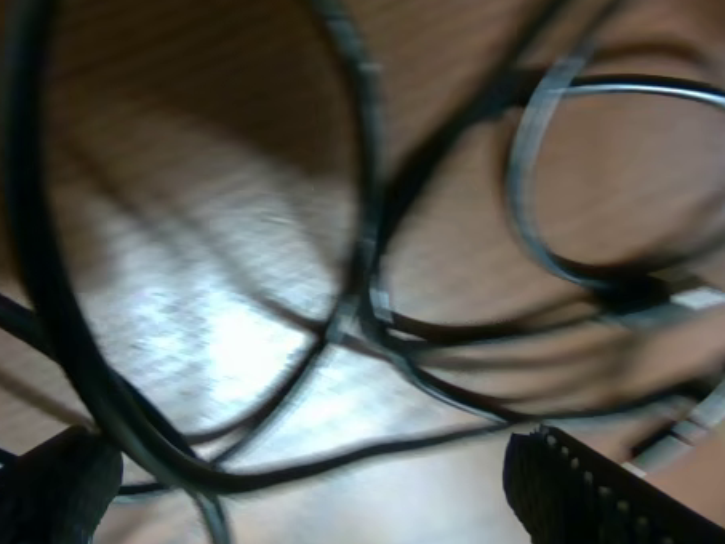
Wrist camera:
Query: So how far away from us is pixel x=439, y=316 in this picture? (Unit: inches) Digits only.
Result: 6.4
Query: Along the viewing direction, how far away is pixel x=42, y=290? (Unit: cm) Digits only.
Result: 11.4
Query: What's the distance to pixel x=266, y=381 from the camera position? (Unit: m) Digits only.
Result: 0.147
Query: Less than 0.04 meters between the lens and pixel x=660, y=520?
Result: no
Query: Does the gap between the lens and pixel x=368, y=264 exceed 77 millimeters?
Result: yes
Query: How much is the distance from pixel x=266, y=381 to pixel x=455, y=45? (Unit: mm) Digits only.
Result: 102
